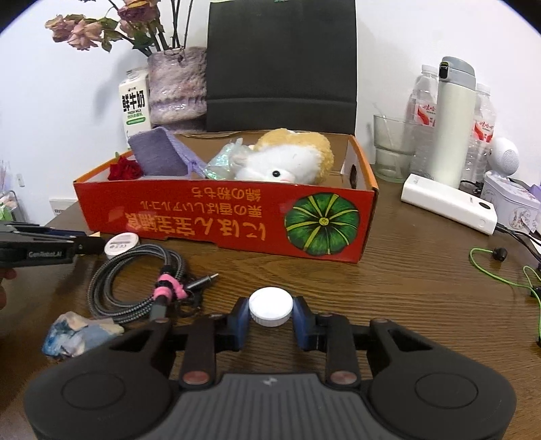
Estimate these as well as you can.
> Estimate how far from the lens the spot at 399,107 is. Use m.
0.404 m or so.
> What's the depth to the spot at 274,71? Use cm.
About 33.7 cm from the camera.
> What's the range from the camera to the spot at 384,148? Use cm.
Somewhere near 36.3 cm.
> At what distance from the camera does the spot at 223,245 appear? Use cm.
Looks like 23.3 cm.
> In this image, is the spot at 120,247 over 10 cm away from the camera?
yes
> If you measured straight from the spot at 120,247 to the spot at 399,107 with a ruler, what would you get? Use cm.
approx 52.8 cm
